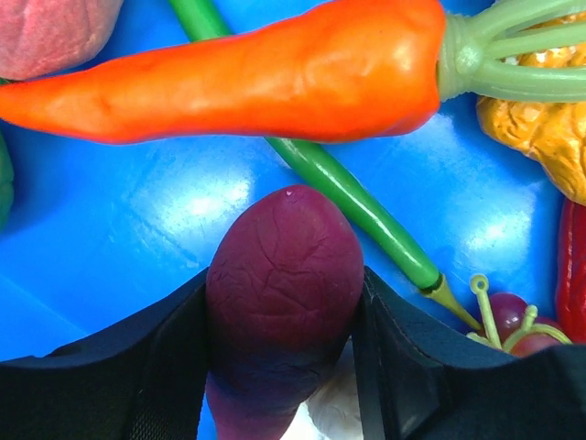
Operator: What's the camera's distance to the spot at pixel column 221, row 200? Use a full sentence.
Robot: From the lens, the spot at pixel column 221, row 200 is about 17 centimeters away.
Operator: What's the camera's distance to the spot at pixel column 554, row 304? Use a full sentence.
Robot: From the lens, the spot at pixel column 554, row 304 is about 16 centimeters away.
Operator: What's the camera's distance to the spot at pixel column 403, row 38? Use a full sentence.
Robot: From the lens, the spot at pixel column 403, row 38 is about 10 centimeters away.
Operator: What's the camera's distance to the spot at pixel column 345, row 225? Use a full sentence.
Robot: From the lens, the spot at pixel column 345, row 225 is about 11 centimeters away.
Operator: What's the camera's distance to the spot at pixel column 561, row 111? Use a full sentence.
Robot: From the lens, the spot at pixel column 561, row 111 is about 12 centimeters away.
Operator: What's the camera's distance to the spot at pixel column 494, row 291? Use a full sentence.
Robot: From the lens, the spot at pixel column 494, row 291 is about 16 centimeters away.
